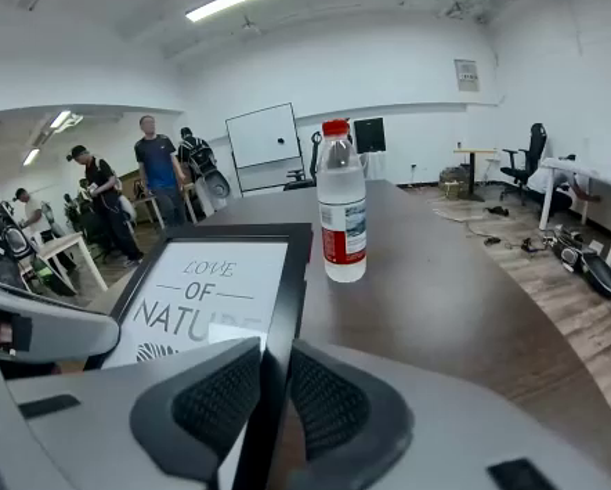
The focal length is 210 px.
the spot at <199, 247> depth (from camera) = 0.5 feet
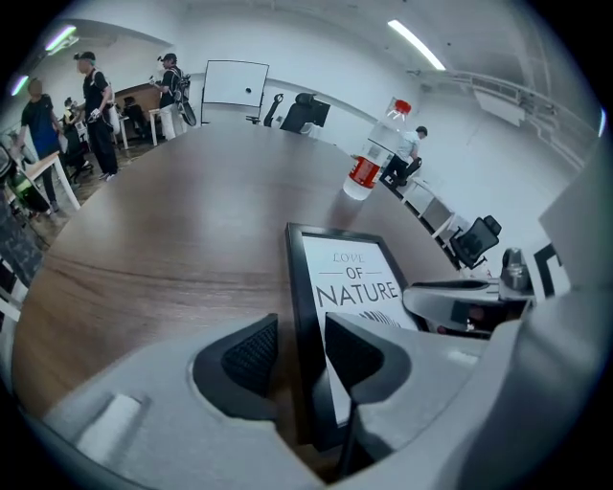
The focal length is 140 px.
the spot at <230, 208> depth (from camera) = 0.6 feet
